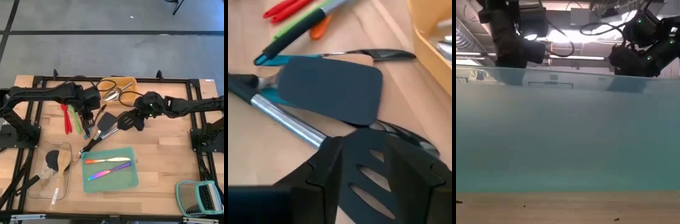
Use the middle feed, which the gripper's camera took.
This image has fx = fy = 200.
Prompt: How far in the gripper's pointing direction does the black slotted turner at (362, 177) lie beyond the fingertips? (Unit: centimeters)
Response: It's 5.7 centimeters.

